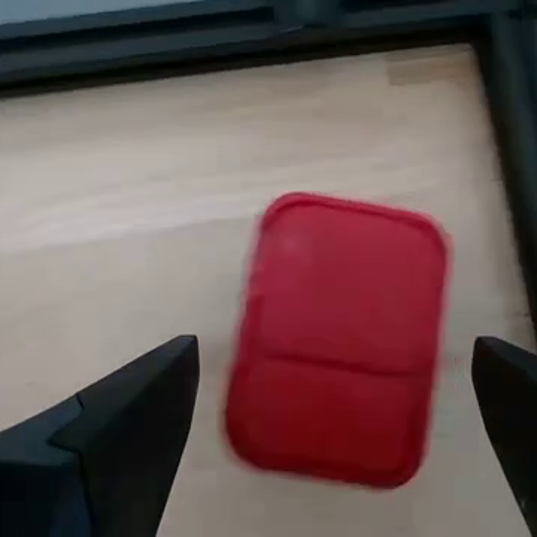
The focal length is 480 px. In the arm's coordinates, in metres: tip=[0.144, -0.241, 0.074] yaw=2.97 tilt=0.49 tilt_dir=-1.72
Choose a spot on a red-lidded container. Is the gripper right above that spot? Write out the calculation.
Red-lidded container: at (339, 337)
Where the gripper would land: (335, 352)
Gap right in the picture ≈ 0.000 m
Gap up in the picture ≈ 0.003 m
Picture right, in the arm's axes = (cos(yaw), sin(yaw)) = (cos(2.97), sin(2.97)) = (-0.985, 0.171)
Picture up, in the arm's axes = (-sin(yaw), cos(yaw)) = (-0.171, -0.985)
Move = gap right × picture right + gap up × picture up = 0.000 × (-0.985, 0.171) + 0.003 × (-0.171, -0.985) = (-0.001, -0.003) m
Target = tip + move = (0.144, -0.241) + (-0.001, -0.003) = (0.143, -0.244) m
Distance to move = √((-0.001)² + (-0.003)²) = 0.003 m
Lined up (within 0.02 m)? 0.003 < 0.02, so yes
